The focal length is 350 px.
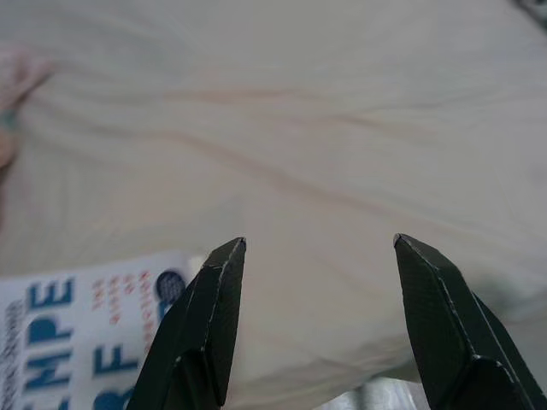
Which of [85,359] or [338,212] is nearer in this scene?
[85,359]

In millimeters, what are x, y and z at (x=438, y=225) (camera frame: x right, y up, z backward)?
(179, -24, -388)

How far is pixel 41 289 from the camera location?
0.310 meters

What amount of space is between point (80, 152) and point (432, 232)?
1.429 feet

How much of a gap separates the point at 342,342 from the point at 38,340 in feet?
0.874

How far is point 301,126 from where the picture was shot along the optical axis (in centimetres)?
46.2

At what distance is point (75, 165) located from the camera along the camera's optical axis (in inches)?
16.81

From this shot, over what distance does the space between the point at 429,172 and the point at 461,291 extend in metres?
0.381

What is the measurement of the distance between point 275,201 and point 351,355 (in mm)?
180

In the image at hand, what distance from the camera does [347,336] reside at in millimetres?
326

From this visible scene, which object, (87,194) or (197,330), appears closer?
(197,330)

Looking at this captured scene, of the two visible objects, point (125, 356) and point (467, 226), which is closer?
point (125, 356)

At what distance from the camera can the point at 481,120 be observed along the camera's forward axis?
18.65 inches

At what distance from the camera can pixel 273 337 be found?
323 mm

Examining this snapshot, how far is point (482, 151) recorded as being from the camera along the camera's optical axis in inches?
17.50

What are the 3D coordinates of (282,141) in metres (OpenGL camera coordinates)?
(0.006, 0.080, -0.448)

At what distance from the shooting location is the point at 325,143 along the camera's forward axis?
447 mm

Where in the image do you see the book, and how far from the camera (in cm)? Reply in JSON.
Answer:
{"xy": [78, 342], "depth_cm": 29.7}
